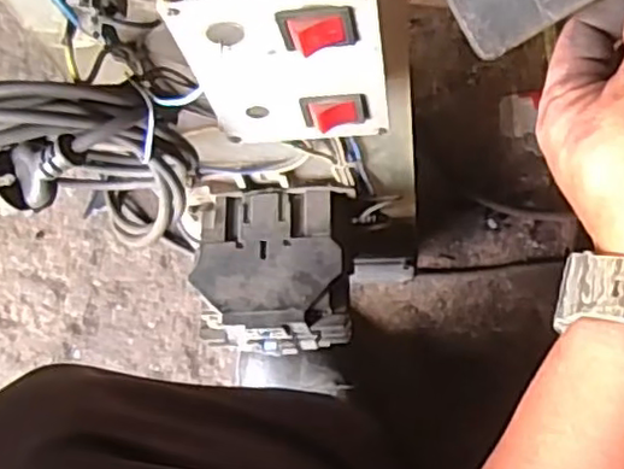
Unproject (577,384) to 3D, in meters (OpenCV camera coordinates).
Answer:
(0.090, 0.051, 0.258)

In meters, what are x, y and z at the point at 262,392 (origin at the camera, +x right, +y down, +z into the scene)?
(-0.029, 0.092, 0.449)

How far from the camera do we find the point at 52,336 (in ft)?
2.27

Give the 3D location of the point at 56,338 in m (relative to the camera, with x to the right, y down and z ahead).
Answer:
(-0.229, 0.093, 0.690)

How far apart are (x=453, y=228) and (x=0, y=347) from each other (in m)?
0.42

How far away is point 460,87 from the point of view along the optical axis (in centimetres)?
63.1

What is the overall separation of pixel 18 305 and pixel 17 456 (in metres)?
0.49

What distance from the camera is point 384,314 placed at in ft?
2.15

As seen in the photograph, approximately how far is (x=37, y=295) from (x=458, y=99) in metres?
0.41

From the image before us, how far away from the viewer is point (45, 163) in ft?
1.19

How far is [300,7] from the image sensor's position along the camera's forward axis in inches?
12.23

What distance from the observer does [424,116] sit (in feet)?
2.09

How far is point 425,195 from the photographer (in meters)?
0.64

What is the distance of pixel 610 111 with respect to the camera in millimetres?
274

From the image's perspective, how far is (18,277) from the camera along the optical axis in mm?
686
